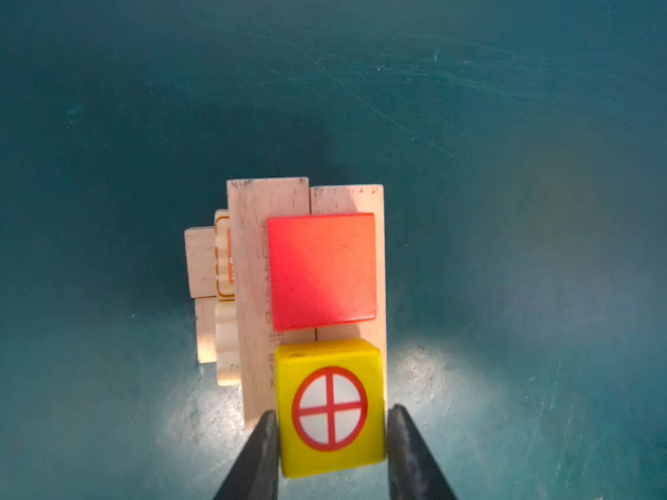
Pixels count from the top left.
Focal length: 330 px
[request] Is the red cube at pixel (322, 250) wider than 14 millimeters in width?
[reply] Yep.
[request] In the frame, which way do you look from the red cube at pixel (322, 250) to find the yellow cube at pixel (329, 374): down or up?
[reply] Down.
